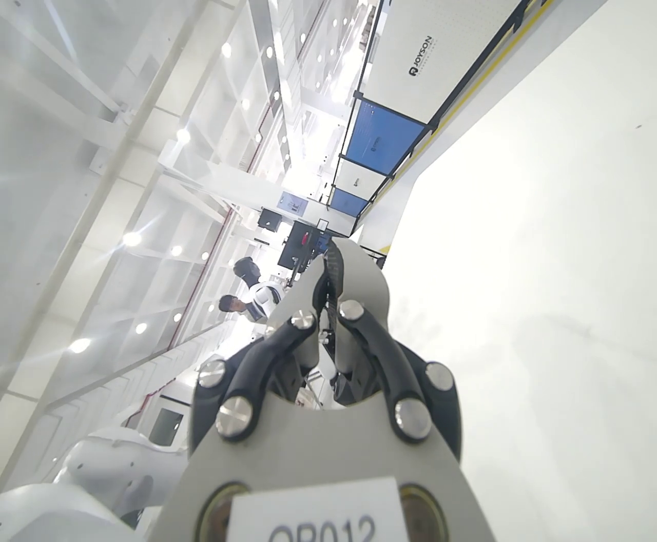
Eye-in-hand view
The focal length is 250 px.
Please verify whether the lens is less than 9 centimetres from the point at column 516, row 504.
No.
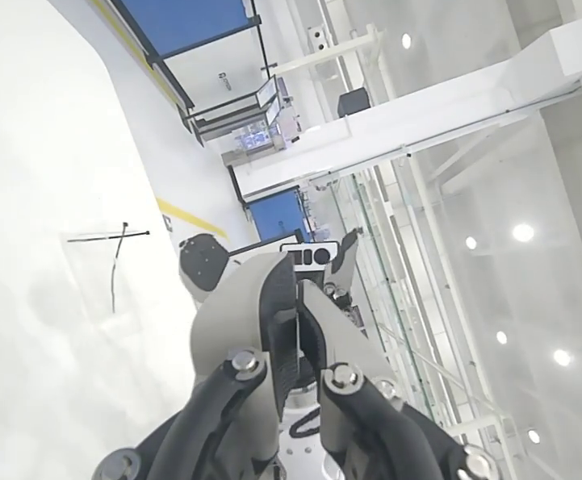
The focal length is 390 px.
Please verify whether the lens is less than 600 centimetres from the point at column 473, row 160.
Yes.
